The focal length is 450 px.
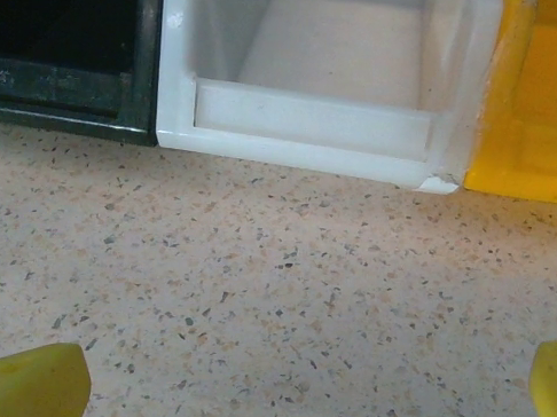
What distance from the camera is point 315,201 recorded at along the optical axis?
0.198 meters

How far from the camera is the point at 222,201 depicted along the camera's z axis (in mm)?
199

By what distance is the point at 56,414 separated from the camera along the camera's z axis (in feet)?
0.283

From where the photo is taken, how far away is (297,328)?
16.5 centimetres

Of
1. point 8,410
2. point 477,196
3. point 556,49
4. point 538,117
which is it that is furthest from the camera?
point 556,49

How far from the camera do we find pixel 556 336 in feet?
0.527

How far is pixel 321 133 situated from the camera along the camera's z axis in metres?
0.170

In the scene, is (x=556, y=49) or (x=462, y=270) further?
(x=556, y=49)

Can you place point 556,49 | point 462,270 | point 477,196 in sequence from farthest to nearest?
point 556,49
point 477,196
point 462,270

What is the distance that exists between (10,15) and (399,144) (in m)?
0.214

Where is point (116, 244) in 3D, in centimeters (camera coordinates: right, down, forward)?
(-6.6, 1.5, 18.7)

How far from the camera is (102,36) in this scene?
26.4cm

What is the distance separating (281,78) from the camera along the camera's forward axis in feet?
0.810

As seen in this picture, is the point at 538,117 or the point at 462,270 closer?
the point at 462,270

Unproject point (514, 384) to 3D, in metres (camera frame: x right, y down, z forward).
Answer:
(0.082, 0.061, 0.151)

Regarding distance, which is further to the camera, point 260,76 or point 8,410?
point 260,76

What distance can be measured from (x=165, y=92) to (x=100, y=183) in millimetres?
60

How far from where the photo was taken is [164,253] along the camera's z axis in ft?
0.603

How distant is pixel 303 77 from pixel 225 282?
0.129 meters

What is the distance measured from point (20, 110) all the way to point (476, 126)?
17.7 centimetres

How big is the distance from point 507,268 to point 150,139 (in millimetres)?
152

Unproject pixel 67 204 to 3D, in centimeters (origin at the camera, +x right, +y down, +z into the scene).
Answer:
(-9.2, -0.2, 19.9)

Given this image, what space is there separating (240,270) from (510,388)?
0.348ft
